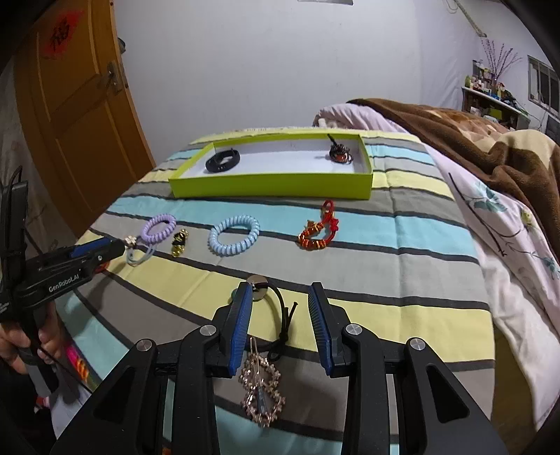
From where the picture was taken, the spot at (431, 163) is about 281 millimeters away.
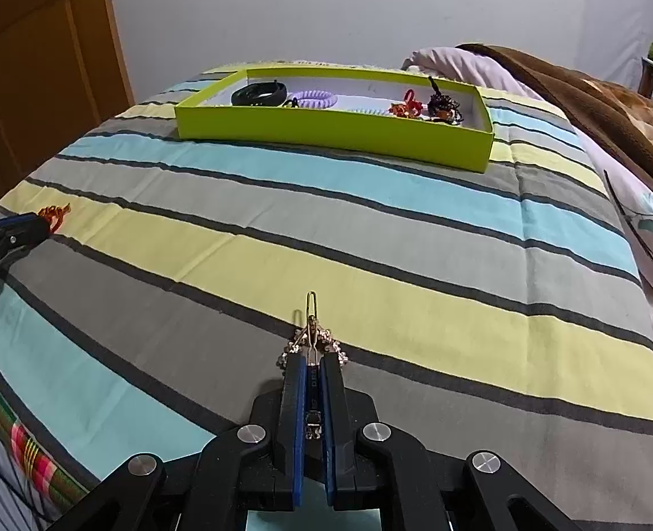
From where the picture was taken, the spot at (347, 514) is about 94 millimeters away.
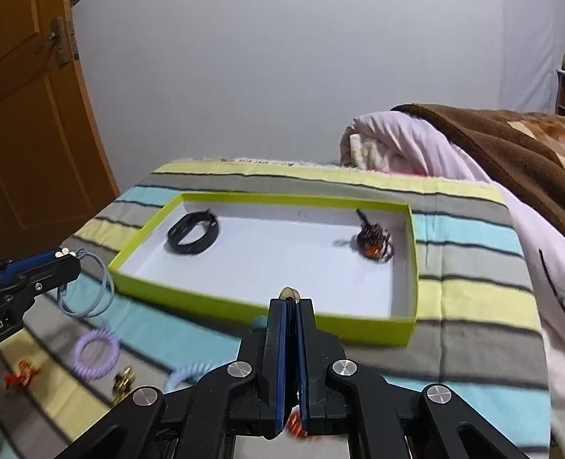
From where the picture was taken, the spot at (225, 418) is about 56 millimeters away.
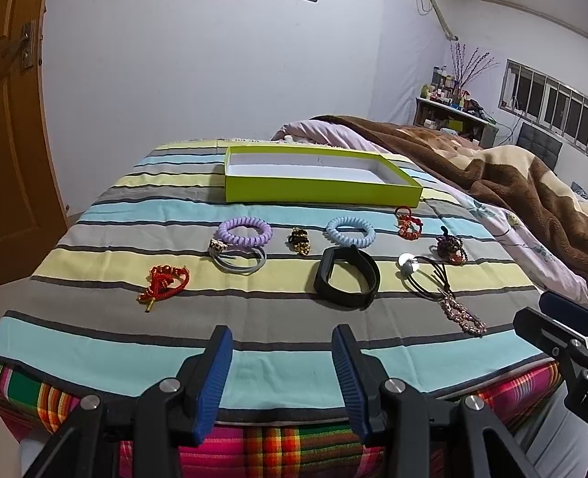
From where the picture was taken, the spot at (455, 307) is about 219 millimeters away.
